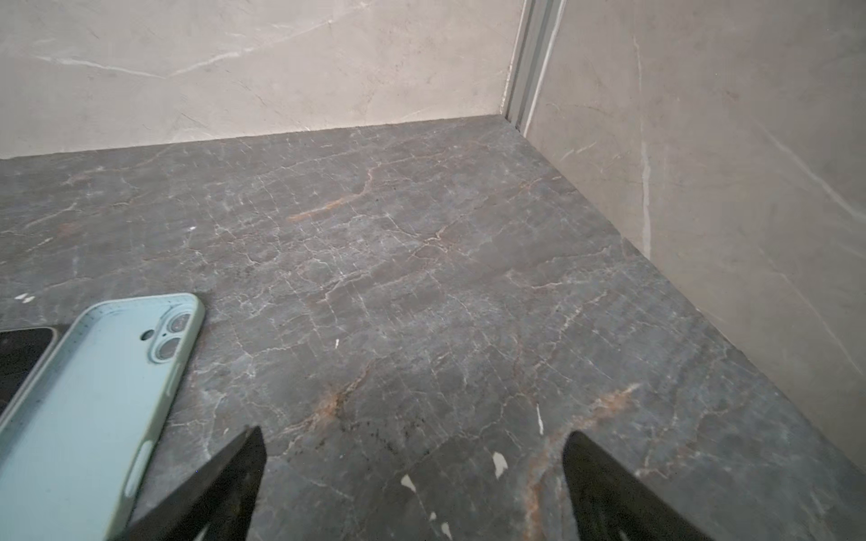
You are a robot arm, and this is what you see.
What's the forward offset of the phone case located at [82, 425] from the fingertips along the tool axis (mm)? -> 48 millimetres
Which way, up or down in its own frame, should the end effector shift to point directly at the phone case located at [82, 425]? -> Down
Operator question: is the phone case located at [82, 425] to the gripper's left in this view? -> Yes
